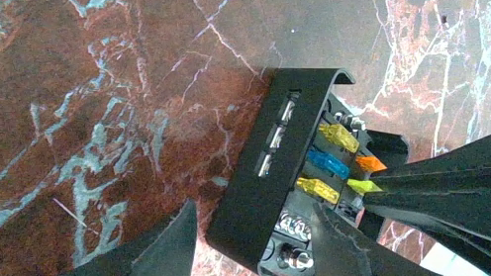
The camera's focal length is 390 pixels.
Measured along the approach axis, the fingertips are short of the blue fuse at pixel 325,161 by 2.1 centimetres.
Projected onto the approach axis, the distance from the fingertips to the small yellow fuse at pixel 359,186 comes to 2.5 centimetres.
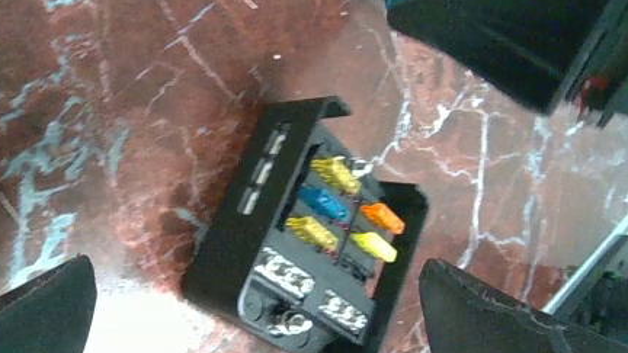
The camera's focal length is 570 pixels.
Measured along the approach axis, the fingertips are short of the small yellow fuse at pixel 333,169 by 6.0 centimetres.
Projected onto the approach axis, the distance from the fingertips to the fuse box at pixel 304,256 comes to 3.6 centimetres.
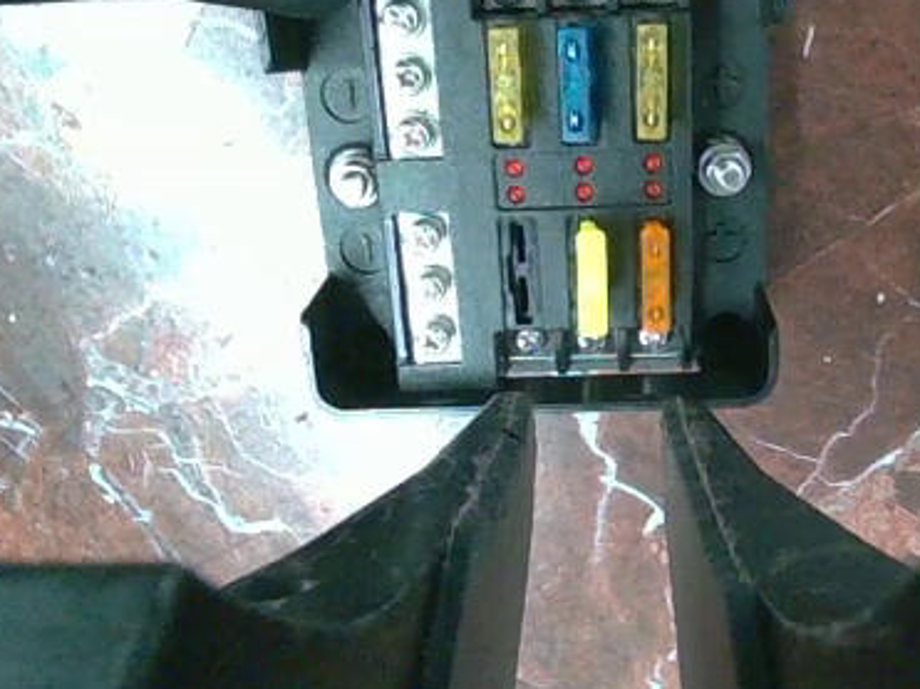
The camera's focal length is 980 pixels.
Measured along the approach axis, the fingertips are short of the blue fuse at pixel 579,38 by 5.7 centimetres.
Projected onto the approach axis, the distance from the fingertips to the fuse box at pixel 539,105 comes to 5.4 centimetres.
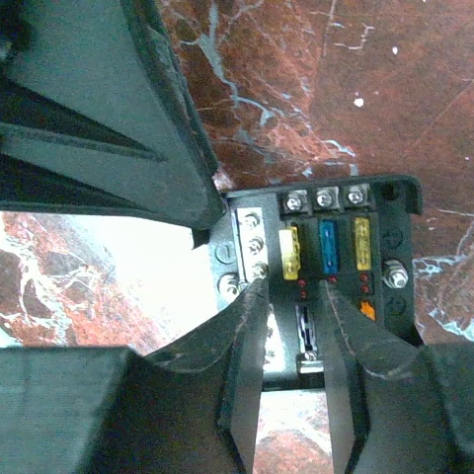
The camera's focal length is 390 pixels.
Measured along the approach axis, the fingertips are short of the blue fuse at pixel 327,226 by 1.8 centimetres.
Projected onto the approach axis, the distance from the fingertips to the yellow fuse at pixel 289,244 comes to 1.2 centimetres.
